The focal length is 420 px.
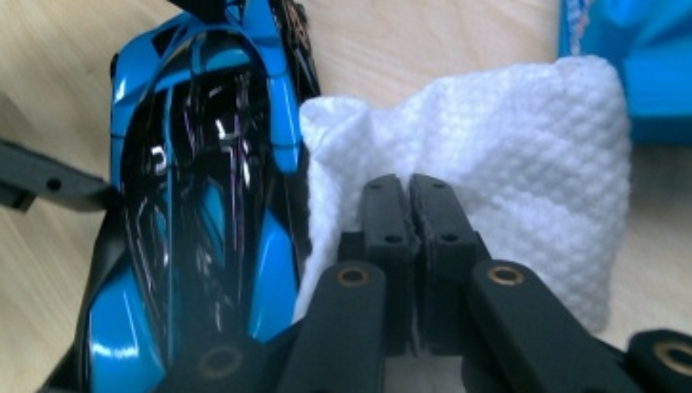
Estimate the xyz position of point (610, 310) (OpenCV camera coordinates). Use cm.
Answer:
(6.1, 2.6, 9.2)

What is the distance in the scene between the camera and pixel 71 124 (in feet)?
0.59

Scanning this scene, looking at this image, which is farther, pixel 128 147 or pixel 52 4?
pixel 52 4

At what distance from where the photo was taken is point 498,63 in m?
0.13

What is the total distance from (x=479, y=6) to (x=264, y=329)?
12.2 centimetres

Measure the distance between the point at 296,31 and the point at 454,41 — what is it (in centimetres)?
5.3

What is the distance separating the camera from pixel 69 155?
0.17 metres

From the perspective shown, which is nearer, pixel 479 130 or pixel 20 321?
pixel 479 130

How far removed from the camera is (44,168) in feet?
0.32

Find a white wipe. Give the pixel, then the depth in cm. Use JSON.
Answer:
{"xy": [498, 165], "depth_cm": 8.4}

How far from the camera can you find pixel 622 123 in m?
0.07

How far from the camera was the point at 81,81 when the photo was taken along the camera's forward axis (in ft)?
0.62

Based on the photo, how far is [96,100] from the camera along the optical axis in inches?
7.12

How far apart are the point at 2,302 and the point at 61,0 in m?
0.16

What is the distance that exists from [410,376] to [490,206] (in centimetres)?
3.8

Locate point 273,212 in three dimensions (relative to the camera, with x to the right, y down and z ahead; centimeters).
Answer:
(-1.7, 0.4, 9.8)

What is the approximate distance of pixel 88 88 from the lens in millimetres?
186
